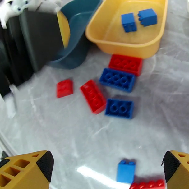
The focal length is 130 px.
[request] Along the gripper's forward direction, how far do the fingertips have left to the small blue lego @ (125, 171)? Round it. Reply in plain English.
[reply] The remaining forward travel before the fingers are even with the small blue lego @ (125, 171) is 0.06 meters.
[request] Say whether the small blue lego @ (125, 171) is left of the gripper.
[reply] no
